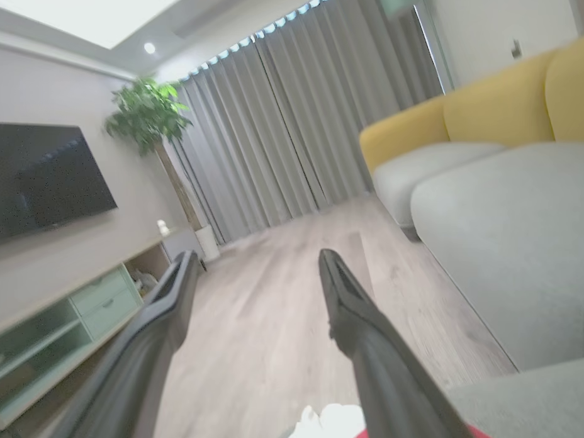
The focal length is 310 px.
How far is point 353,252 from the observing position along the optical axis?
1.95 m

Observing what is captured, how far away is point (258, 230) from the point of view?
3853mm

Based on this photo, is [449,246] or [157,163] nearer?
[449,246]

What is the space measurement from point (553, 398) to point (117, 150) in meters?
3.22

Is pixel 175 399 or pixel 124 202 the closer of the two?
pixel 175 399

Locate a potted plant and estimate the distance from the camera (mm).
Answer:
[146, 114], 2791 mm

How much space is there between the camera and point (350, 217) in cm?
276.8

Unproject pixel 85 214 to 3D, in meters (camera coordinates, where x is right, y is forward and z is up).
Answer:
(-1.491, 2.072, 0.034)

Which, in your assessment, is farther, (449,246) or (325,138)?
(325,138)

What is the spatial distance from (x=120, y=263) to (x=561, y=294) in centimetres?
208.4

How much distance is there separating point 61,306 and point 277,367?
1.28 meters

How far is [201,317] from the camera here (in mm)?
1830

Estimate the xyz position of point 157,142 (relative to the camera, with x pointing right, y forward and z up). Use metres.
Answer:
(-1.399, 3.100, 0.798)

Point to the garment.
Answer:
(321, 426)

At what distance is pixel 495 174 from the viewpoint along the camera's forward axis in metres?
1.06

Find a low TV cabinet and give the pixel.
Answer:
(41,347)

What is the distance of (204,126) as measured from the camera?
144.79 inches

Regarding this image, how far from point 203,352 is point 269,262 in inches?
42.57

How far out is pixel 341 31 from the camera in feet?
10.82

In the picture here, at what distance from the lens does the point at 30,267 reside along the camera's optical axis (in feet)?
5.42
